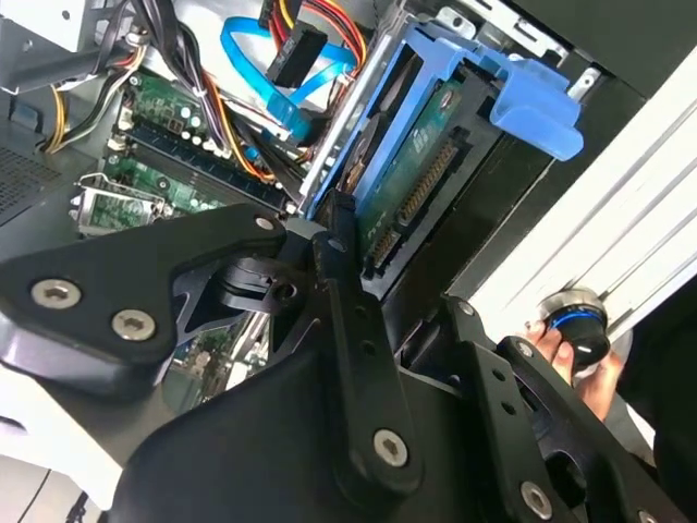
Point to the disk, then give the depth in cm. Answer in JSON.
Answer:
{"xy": [431, 148], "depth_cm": 11.3}

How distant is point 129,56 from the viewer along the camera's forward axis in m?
0.298

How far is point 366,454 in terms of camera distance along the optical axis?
6.0 centimetres

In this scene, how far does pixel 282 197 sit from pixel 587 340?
1.033ft

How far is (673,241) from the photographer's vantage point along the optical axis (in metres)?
0.405

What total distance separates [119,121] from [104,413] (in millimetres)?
329

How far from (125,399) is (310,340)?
0.037 meters

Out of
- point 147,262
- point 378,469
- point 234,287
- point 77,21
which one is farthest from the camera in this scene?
point 77,21

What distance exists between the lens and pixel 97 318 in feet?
0.210

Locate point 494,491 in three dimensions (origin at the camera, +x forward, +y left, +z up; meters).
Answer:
(0.066, -0.023, -0.036)

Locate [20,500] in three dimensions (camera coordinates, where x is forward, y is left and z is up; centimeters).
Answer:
(121.9, 92.9, -68.7)

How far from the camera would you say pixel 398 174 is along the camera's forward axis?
5.20 inches

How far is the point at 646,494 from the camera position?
8.3 centimetres

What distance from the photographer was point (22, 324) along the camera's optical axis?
0.059 metres

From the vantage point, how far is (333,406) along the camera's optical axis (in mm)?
69

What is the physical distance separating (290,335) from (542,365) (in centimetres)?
6.7

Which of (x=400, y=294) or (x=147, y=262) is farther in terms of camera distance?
(x=400, y=294)

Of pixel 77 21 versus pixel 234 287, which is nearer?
pixel 234 287
